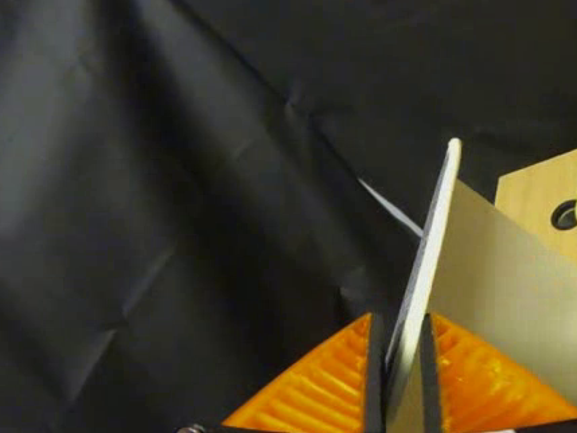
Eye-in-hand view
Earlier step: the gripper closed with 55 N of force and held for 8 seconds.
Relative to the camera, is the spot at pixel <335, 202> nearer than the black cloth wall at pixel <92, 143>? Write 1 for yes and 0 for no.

0

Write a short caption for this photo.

An orange-fingered gripper holds the edge of a thin, pale panel in front of wrinkled black material.

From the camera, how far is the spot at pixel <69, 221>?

77.5 centimetres

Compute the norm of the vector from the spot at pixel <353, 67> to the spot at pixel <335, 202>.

33.3 centimetres

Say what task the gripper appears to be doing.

Gripping a thin, flat panel

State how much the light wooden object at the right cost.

Can't tell from the photo

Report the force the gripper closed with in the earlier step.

55 N

